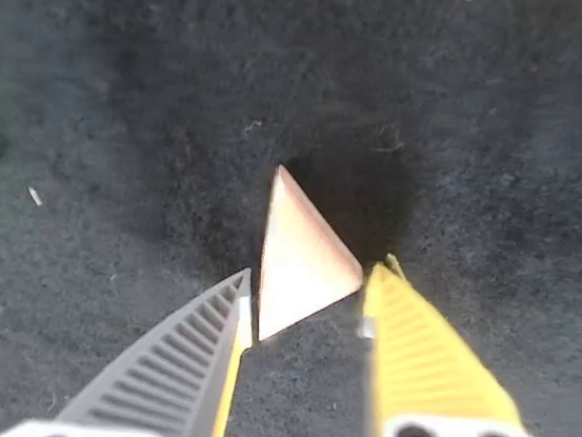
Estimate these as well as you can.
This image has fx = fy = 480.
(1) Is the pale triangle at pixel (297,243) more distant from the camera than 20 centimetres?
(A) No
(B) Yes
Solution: A
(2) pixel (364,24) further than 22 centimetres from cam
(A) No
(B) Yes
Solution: A
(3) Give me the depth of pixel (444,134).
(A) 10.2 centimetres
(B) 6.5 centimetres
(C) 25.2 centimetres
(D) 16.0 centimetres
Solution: A
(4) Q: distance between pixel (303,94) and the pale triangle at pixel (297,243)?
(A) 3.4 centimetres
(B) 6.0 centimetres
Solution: A
